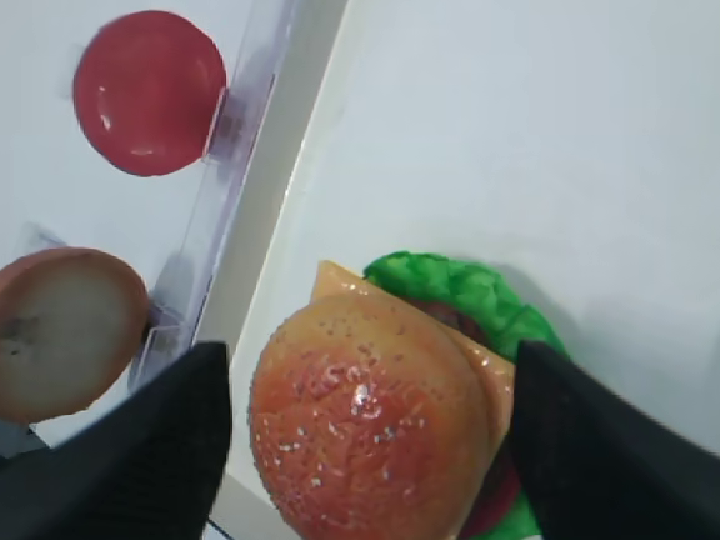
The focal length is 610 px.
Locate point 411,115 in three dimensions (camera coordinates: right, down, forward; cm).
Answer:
(2.4, -7.1, 27.9)

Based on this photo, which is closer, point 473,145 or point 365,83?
point 473,145

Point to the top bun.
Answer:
[363,439]

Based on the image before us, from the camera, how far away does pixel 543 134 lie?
0.247 metres

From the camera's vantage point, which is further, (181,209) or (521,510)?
(181,209)

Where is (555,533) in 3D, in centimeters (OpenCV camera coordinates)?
(3.2, 4.3, 10.0)

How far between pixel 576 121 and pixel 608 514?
192 millimetres

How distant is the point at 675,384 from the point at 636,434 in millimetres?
160

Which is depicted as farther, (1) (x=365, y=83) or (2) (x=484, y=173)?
(1) (x=365, y=83)

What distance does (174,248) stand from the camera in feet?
1.191

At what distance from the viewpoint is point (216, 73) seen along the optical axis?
0.318m

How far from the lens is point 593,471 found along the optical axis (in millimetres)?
84

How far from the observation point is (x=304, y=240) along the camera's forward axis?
1.019ft

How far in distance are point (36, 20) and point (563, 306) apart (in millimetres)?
420

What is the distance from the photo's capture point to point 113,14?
1.312 feet

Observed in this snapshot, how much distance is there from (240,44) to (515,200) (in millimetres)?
182

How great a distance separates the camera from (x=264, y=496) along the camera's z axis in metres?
0.330

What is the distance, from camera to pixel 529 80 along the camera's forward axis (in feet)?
0.822
